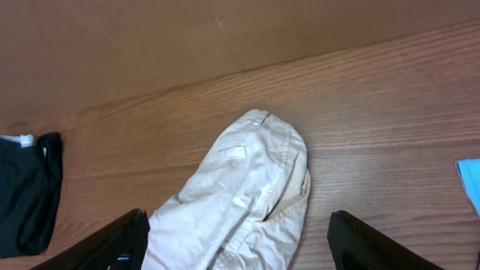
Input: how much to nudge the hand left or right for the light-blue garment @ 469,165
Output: 28.1 centimetres to the right
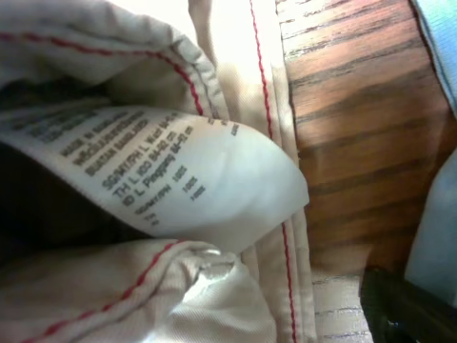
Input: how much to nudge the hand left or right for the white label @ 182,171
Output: 1.2 centimetres to the left
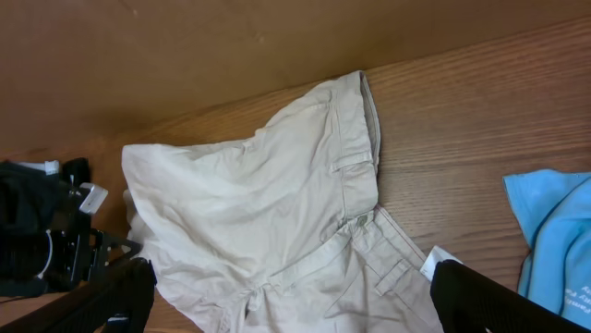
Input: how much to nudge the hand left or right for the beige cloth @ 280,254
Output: 2.0 centimetres to the left
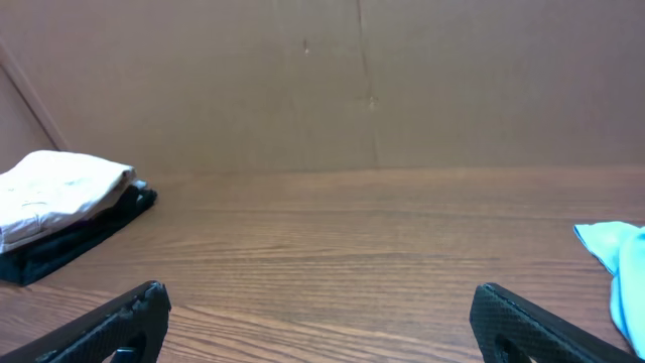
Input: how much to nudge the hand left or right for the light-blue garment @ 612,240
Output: 31.7 centimetres to the right
